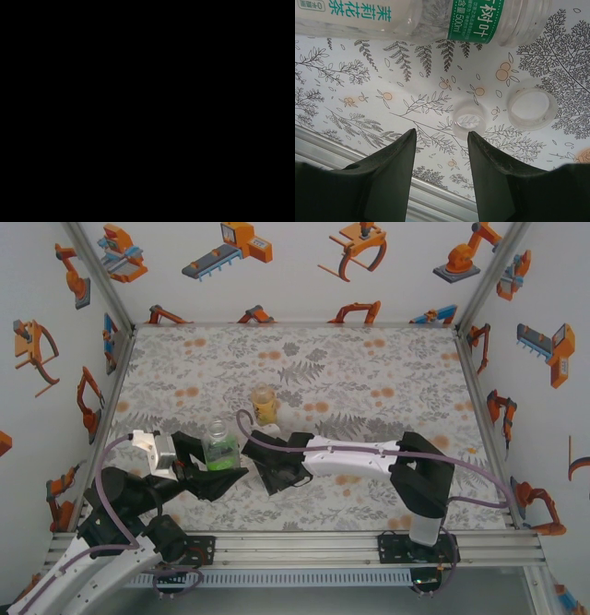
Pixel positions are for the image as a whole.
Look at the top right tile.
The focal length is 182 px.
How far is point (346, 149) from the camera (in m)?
0.219
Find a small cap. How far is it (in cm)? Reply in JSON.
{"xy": [468, 121], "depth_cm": 18.5}
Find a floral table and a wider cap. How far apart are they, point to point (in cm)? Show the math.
Floral table: at (364, 83), depth ≈ 17.4 cm
Wider cap: at (531, 108), depth ≈ 16.7 cm
Difference in the image plane ≈ 15.9 cm
Depth difference = 17.4 - 16.7 = 0.7 cm
Distance = √(difference in the image plane² + depth difference²) = √(15.9² + 0.7²) = 15.9 cm
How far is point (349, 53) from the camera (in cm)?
16.0
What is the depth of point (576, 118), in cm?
17.3
